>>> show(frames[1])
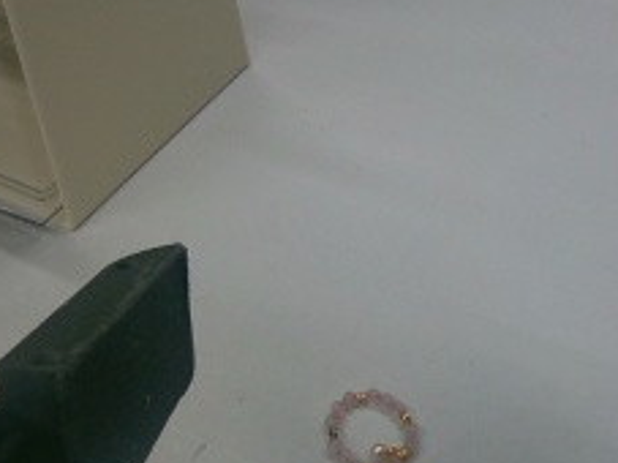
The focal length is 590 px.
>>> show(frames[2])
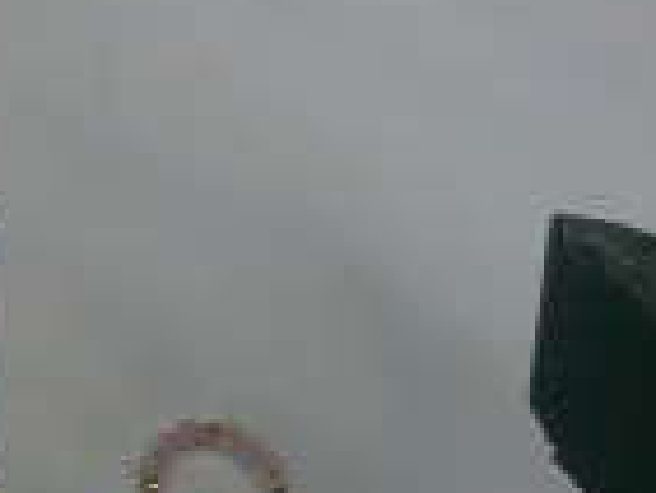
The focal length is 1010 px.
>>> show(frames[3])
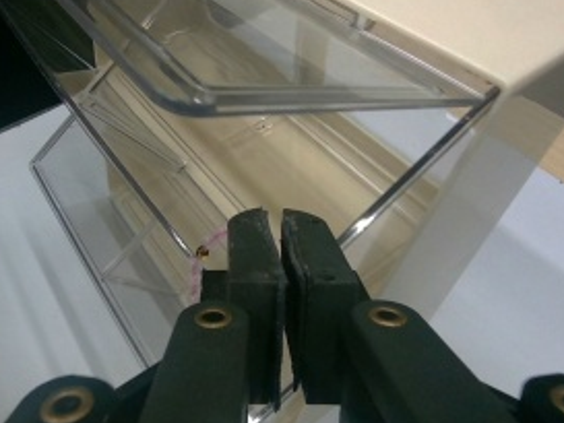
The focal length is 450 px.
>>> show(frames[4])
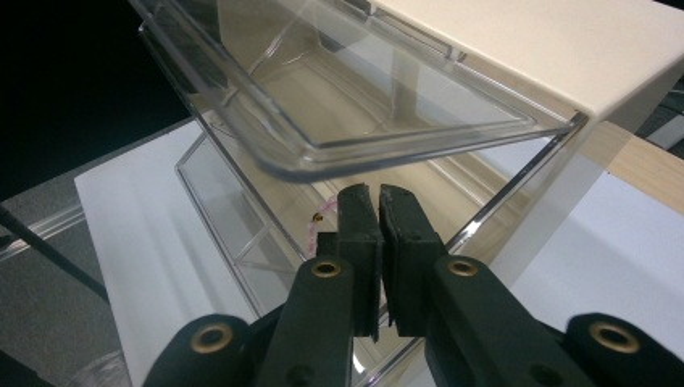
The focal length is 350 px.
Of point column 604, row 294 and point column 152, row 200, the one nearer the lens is point column 604, row 294.
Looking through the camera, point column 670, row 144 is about 118.5 centimeters away.
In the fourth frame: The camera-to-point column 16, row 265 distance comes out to 114.0 centimeters.
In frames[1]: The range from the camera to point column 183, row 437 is 17.3 centimeters.
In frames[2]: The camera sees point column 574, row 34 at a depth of 22.1 centimeters.
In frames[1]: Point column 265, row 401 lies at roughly 17.7 centimeters from the camera.
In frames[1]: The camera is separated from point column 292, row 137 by 25.9 centimeters.
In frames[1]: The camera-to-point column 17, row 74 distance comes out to 31.3 centimeters.
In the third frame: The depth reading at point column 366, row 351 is 6.5 centimeters.
